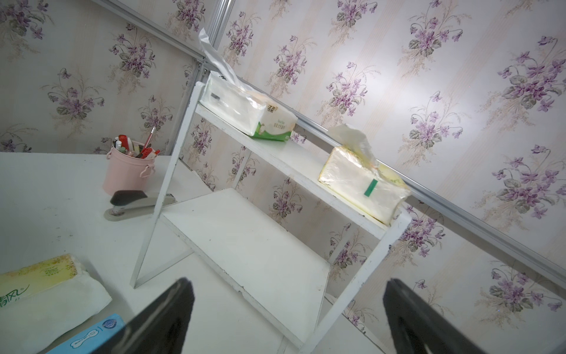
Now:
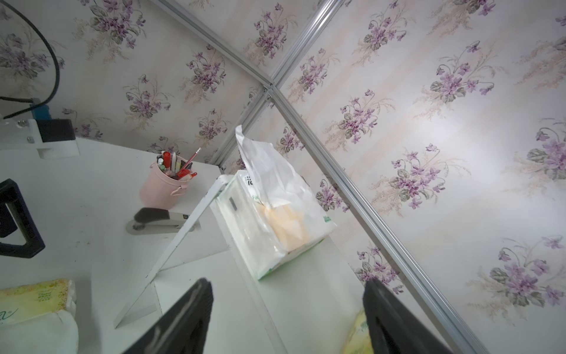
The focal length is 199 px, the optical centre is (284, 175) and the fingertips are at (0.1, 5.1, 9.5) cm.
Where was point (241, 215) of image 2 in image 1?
[224, 99]
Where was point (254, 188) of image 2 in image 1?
[229, 81]
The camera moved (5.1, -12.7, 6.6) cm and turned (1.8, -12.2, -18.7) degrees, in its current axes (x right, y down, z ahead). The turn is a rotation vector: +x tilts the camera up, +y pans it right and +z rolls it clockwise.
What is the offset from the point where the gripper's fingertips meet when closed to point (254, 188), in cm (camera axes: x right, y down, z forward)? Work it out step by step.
Same point in image 1: (229, 81)
Lens distortion: small
With the camera's turn undone = (229, 81) rotated by (-1.8, 12.2, 18.7) degrees = (303, 85)
Parallax in y = 85 - 188 = -103 px
Pixels from centre = 85 - 175 = -90 px
Depth = (focal length × move down - pixels from centre × move ahead) / parallax = (199 × (-12.7) - (-90) × 6.6) / (-103) = (-2527.3 - (-594)) / (-103) = -1933.3 / (-103) = 18.8 cm
Right of the camera = (x - centre x) × depth / focal length = (254 - 284) × 18.8 / 199 = -2.8 cm
Down from the camera = (y - centre y) × depth / focal length = (188 - 175) × 18.8 / 199 = 1.2 cm
Offset = (right, down, depth) - fingertips = (-2.8, 1.2, 18.8) - (0.1, 5.1, 9.5) = (-2.9, -3.9, 9.3) cm
Between the fingers? no
